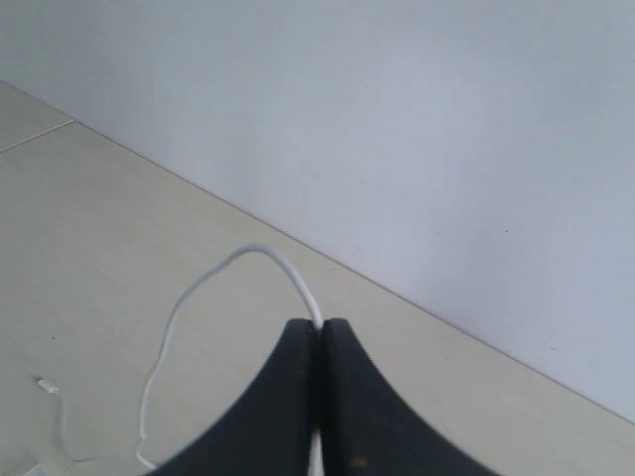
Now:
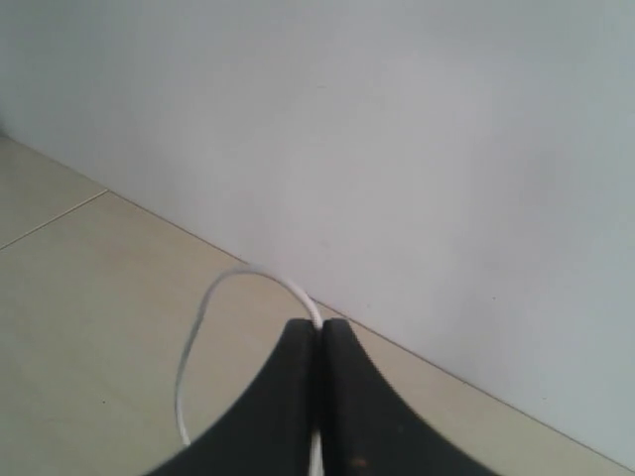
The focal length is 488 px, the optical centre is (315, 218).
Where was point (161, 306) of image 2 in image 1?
[125, 241]
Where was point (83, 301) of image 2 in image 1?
[38, 232]
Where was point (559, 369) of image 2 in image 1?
[568, 312]
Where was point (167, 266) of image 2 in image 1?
[135, 200]
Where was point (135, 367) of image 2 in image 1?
[92, 302]
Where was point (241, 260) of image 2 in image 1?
[218, 197]
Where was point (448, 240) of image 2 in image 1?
[454, 162]
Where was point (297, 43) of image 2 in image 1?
out of view
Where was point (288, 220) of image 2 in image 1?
[271, 147]
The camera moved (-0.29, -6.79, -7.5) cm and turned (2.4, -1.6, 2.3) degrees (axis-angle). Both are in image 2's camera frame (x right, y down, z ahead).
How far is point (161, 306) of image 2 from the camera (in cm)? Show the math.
In image 1: (125, 241)
Lens distortion: small
Without the rotation = (125, 241) rotated by (-2.4, 1.6, -2.3) degrees = (141, 268)
Parallax in y = 268 - 306 = -38 px
Pixels from centre = 268 - 218 = 50 px
Depth = (focal length * move down - pixels from centre * move ahead) / parallax = (488 * (-6.79) - 50 * (-7.5)) / (-38) = (-3313.52 - (-375)) / (-38) = -2938.52 / (-38) = 77.3 cm
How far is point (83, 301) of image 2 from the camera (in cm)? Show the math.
In image 1: (38, 232)
Lens distortion: small
Without the rotation = (38, 232) rotated by (-2.4, 1.6, -2.3) degrees = (56, 263)
Parallax in y = 263 - 301 = -38 px
Pixels from centre = 263 - 218 = 45 px
Depth = (focal length * move down - pixels from centre * move ahead) / parallax = (488 * (-6.79) - 45 * (-7.5)) / (-38) = (-3313.52 - (-337.5)) / (-38) = -2976.02 / (-38) = 78.3 cm
